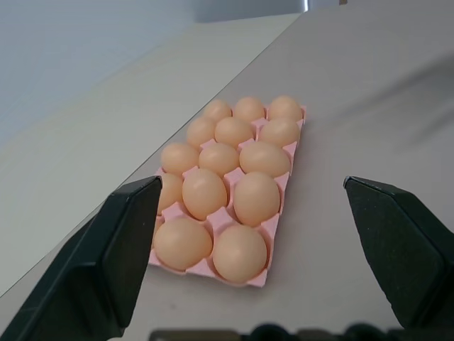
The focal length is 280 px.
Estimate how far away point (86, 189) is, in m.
0.346
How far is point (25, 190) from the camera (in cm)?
38.1
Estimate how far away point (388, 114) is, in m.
0.312
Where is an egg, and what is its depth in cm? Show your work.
Pixel: (256, 192)
Edges: (256, 172), (256, 225)
Size in pixels = 225 - 172 = 53 px
True size ≈ 4.2 cm
Distance = focal length · true size / size in pixels = 280 · 4.2 / 53 = 22.2 cm
